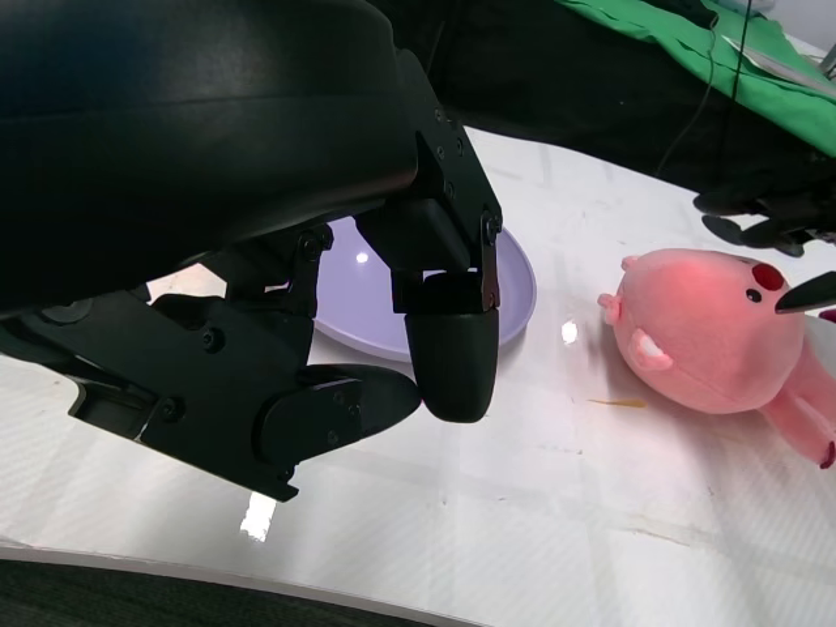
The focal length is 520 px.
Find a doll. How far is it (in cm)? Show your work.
Position in the image: (712, 333)
Opposite edges: (702, 412), (768, 264)
Span in the image = √((768 - 702)² + (412 - 264)²) = 162 px
Physical span ≈ 10.0 cm
Depth = focal length · physical span / span in the image = 520 · 10.0 / 162 = 32.1 cm
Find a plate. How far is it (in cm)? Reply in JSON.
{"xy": [516, 280], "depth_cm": 39.2}
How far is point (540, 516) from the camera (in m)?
0.269
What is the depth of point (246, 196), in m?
0.057
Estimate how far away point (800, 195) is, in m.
0.294
